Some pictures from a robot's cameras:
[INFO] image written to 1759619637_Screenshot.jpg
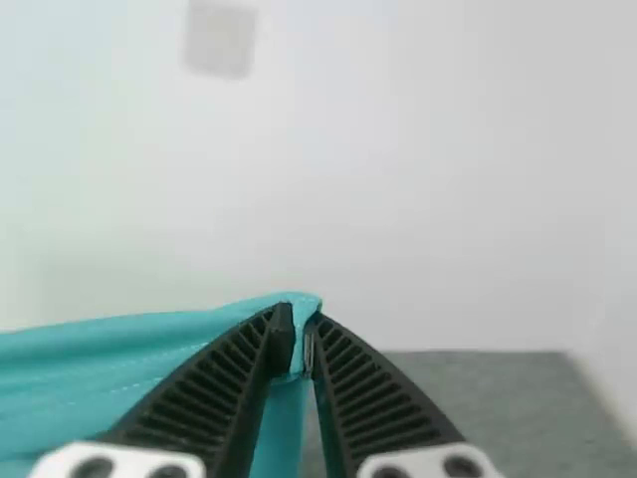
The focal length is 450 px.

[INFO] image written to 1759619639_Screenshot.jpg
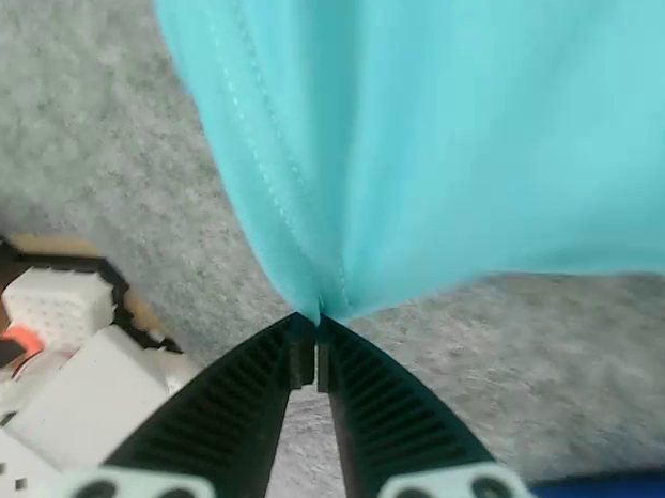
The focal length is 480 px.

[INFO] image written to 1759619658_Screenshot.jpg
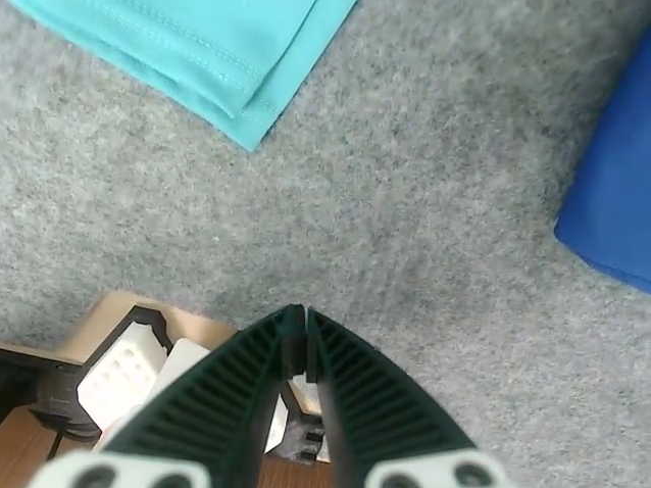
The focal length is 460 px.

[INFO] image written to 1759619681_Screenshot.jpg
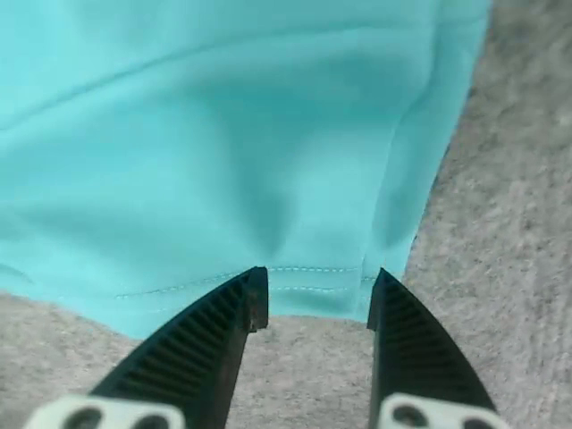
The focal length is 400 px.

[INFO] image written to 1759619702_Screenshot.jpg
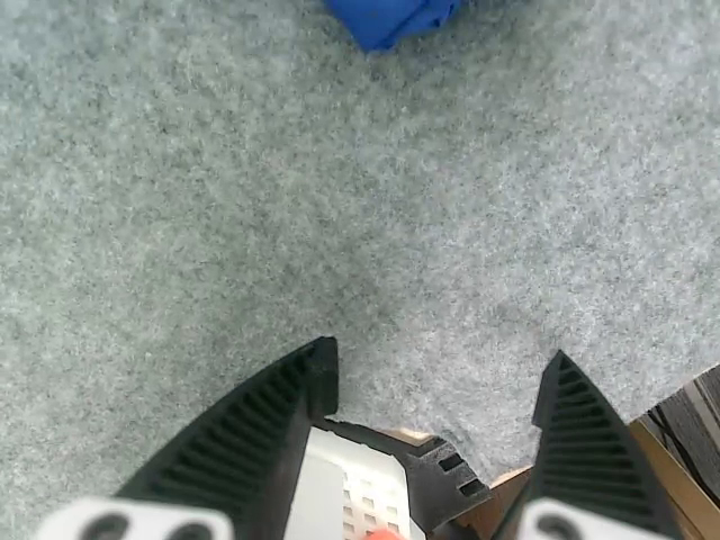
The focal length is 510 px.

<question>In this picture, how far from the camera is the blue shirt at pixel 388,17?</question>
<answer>around 14 centimeters</answer>
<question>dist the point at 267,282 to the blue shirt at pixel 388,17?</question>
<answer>around 10 centimeters</answer>
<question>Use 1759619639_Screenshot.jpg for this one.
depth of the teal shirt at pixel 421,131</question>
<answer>around 12 centimeters</answer>
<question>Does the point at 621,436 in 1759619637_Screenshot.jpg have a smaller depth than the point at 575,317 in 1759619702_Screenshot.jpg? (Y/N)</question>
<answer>N</answer>
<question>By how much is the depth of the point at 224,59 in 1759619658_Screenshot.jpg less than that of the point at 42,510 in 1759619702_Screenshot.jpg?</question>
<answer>6 centimeters</answer>
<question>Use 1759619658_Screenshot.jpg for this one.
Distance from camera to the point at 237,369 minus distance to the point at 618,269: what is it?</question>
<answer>around -6 centimeters</answer>
